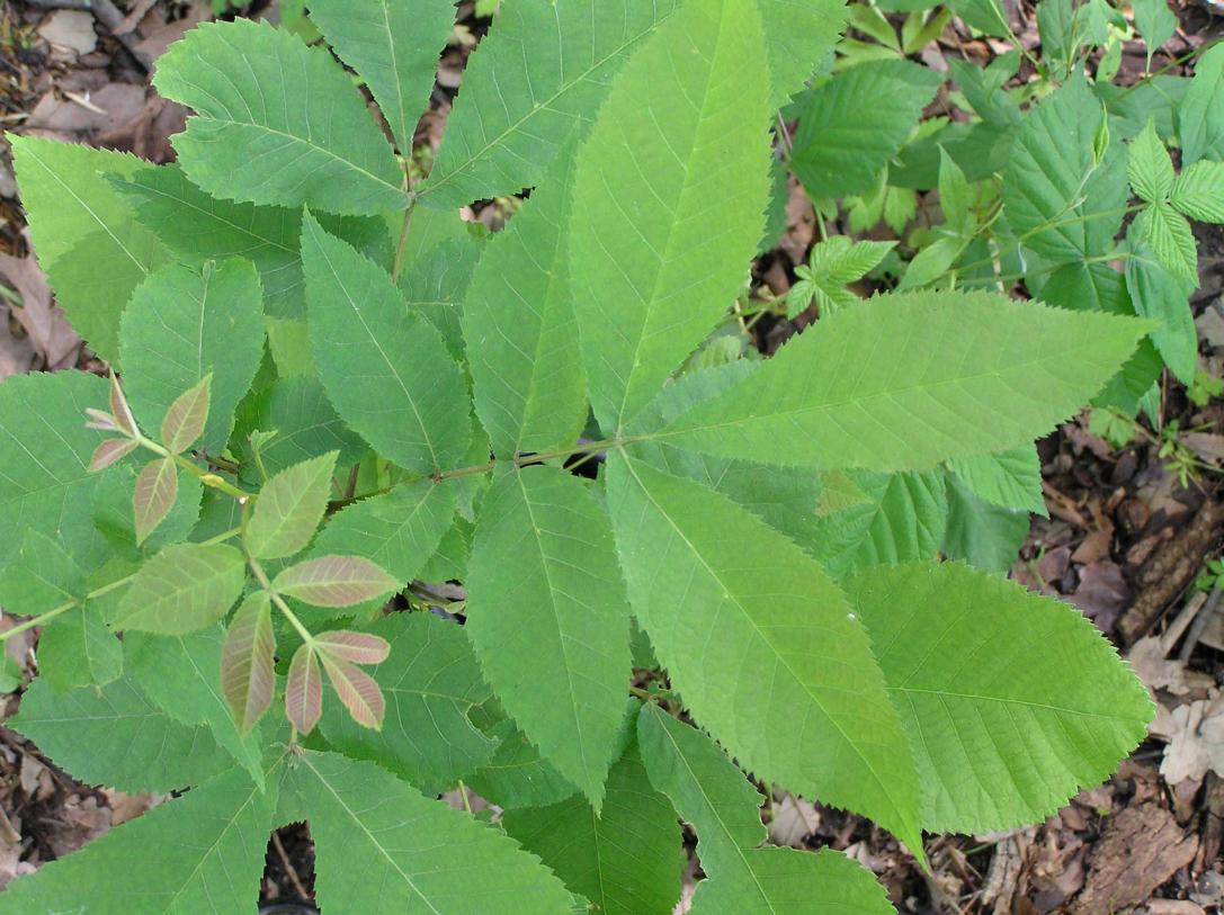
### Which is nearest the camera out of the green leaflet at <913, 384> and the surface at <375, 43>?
I'd say the green leaflet at <913, 384>.

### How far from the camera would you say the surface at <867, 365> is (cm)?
Roughly 33.9 cm from the viewpoint.

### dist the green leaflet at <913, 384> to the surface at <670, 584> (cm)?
About 8.7 cm, straight-line.

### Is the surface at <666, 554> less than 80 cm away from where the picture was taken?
Yes.

